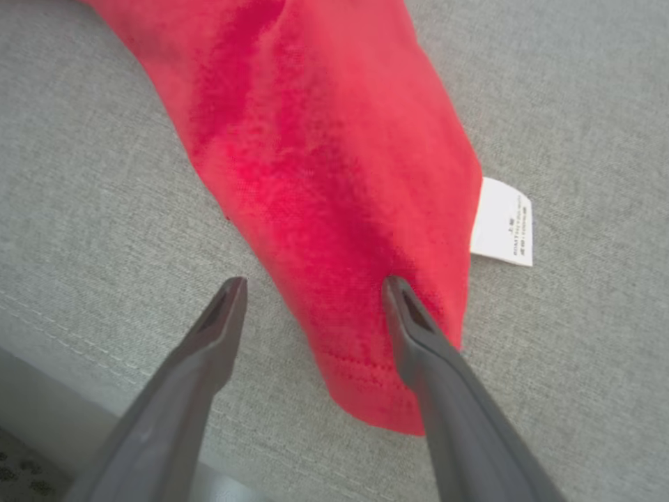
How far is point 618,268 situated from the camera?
127 millimetres

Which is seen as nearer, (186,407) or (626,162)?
(186,407)

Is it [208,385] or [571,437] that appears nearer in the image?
[208,385]

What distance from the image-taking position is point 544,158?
0.135 m

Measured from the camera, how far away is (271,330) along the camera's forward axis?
0.117m

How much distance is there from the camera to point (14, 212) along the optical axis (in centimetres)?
12.3

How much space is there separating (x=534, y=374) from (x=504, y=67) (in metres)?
0.124

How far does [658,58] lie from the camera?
16.1 centimetres

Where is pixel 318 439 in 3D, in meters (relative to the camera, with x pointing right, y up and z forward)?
(-0.005, -0.062, 0.112)

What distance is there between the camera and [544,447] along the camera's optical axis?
0.371 feet

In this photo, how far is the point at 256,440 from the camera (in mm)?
112

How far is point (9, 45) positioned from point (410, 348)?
0.196 m

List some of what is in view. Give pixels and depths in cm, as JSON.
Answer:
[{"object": "white label", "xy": [502, 222], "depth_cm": 12.0}]

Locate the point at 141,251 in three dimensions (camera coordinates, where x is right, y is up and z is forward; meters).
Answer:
(-0.070, 0.000, 0.122)

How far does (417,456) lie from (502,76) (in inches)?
5.96

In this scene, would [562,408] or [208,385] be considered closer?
[208,385]

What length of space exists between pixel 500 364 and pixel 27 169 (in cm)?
18.6

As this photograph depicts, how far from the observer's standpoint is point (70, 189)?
12.4 cm
